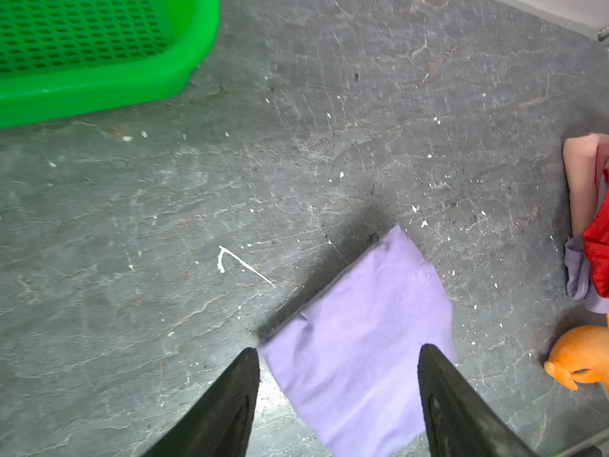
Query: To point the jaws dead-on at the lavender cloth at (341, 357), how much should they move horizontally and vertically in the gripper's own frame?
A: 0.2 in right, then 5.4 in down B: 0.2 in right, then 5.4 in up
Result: A
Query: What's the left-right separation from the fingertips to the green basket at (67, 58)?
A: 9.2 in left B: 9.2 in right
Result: A
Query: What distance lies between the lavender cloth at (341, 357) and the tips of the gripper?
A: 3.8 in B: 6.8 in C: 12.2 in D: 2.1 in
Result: B
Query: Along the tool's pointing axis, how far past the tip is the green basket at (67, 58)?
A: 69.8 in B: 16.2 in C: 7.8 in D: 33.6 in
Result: C
